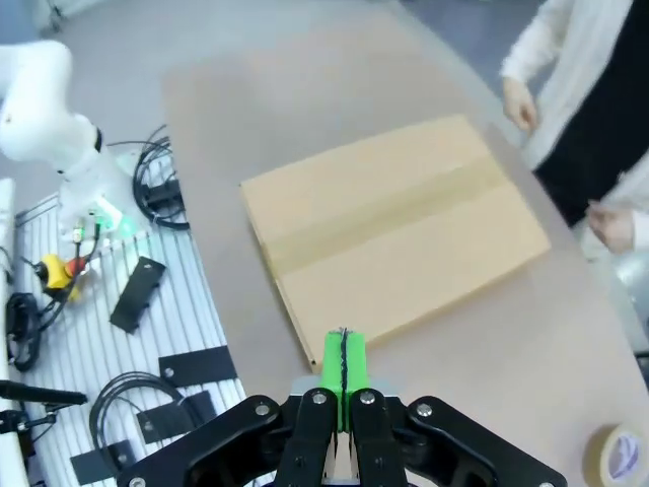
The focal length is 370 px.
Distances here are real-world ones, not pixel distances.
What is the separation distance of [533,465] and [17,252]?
3.343 feet

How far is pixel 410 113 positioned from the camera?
2.122 feet

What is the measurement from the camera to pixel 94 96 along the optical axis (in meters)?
1.894

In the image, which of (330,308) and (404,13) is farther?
(404,13)

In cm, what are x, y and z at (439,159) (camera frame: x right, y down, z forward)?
(15.6, -12.6, 47.3)

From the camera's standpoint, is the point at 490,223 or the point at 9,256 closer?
the point at 490,223

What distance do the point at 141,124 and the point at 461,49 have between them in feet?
6.766

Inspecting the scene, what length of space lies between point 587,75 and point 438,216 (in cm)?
42.1

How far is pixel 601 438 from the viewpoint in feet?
1.306

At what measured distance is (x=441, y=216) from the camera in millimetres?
439

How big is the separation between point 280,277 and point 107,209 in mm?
478

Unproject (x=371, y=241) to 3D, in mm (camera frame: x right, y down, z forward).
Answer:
(54, -12, 425)

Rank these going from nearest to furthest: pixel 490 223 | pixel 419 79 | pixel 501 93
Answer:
pixel 490 223 < pixel 419 79 < pixel 501 93

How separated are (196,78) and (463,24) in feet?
7.862

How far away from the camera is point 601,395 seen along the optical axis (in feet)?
1.442

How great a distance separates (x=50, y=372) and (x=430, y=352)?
73.1 cm

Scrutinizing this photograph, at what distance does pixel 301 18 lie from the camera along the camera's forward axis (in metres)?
2.161

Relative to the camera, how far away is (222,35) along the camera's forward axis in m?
2.101

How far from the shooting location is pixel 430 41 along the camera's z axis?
209.3 centimetres

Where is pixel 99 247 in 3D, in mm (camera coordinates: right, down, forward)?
(-479, -11, 678)

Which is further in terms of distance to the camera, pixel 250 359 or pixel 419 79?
pixel 419 79

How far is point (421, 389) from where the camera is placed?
45.5cm

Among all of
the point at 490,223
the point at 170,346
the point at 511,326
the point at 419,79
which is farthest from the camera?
the point at 419,79
